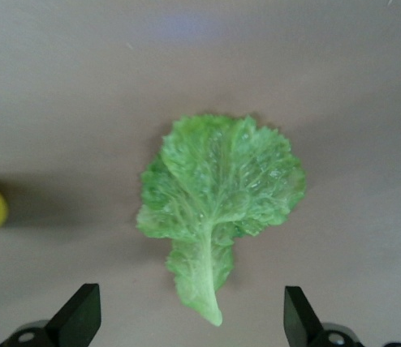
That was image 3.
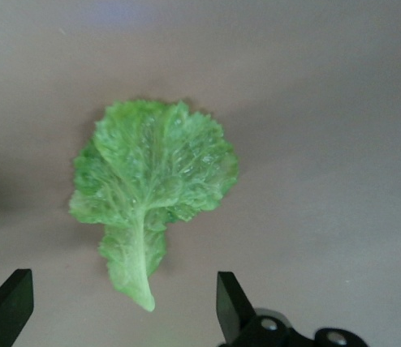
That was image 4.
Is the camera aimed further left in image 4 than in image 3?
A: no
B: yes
A: no

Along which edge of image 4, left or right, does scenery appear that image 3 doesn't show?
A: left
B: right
B: right

